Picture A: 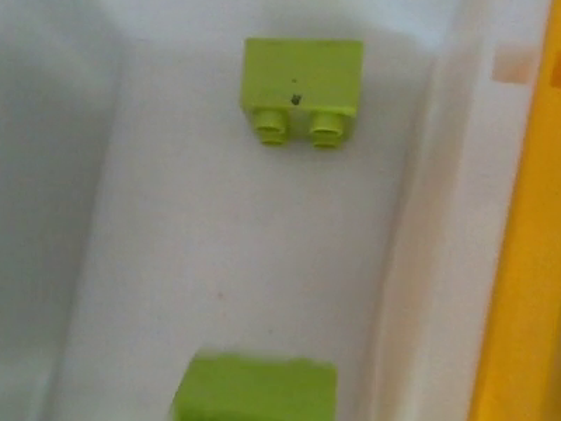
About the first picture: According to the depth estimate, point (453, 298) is 9.8 centimetres from the camera.
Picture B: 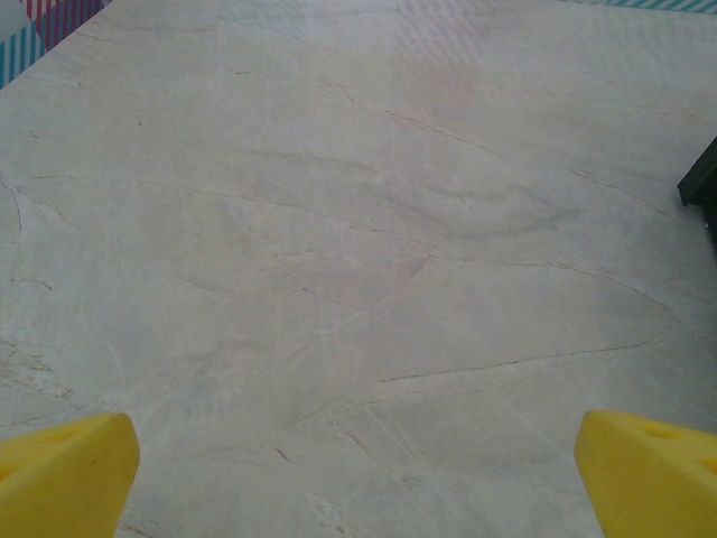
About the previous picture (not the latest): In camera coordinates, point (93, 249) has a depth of 18.1 centimetres.
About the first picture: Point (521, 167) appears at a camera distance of 10.1 centimetres.
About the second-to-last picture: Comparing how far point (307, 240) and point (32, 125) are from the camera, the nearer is point (32, 125).
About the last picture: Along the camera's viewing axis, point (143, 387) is 15.0 centimetres out.
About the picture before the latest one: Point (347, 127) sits 16.4 centimetres from the camera.
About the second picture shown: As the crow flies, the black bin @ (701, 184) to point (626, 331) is 8.2 centimetres.
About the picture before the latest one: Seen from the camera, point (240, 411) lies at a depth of 11.5 centimetres.
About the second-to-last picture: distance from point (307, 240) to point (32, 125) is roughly 8.8 centimetres
